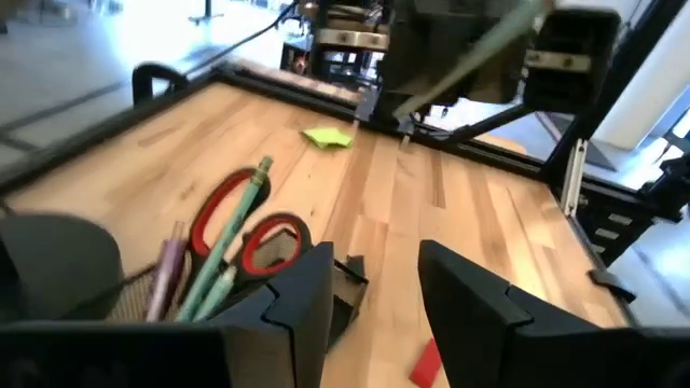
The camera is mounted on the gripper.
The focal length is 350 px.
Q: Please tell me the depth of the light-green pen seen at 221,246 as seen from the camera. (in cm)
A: 22.1
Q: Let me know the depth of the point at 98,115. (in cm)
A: 201.1
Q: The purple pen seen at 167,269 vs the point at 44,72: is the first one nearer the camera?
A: yep
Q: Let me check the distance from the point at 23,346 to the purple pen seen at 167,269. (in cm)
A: 19.6
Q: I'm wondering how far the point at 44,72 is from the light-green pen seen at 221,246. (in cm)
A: 291.9
